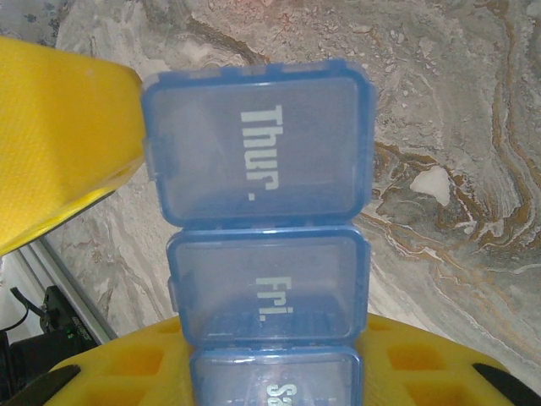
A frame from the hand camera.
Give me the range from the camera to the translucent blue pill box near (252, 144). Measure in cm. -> Approximately 5.8 cm.
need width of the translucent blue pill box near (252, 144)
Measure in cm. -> Approximately 2.7 cm.
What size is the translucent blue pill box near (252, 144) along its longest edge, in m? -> Approximately 0.042 m.
